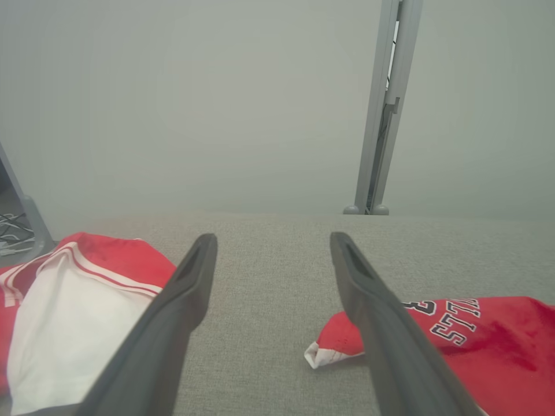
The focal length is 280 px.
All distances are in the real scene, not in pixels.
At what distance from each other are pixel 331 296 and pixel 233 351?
0.351 ft

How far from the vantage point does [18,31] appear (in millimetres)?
601

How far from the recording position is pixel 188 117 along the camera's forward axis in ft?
2.17

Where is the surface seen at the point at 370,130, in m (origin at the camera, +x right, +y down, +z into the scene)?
(0.209, -0.174, 0.644)

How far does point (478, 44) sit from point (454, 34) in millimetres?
54

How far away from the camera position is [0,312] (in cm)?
21.1

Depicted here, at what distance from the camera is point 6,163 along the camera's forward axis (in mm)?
753

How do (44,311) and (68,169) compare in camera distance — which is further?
(68,169)

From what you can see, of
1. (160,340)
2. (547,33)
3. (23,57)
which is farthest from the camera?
(23,57)

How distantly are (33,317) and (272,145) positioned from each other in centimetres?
55.4

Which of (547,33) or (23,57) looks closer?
(547,33)

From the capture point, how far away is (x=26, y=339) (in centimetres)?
19.2

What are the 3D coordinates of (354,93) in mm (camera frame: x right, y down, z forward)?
(163, -244, 608)

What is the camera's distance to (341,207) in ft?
2.41

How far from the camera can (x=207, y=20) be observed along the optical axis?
1.861 feet

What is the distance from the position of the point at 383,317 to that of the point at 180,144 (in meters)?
0.70

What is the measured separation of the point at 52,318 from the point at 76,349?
0.03 metres

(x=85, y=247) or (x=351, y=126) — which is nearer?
(x=85, y=247)

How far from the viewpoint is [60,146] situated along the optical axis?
28.60 inches

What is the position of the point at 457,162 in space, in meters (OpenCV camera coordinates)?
(0.422, -0.108, 0.660)

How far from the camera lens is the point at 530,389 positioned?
17.9cm

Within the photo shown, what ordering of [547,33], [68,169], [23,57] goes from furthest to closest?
[68,169]
[23,57]
[547,33]

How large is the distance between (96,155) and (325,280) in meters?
0.71
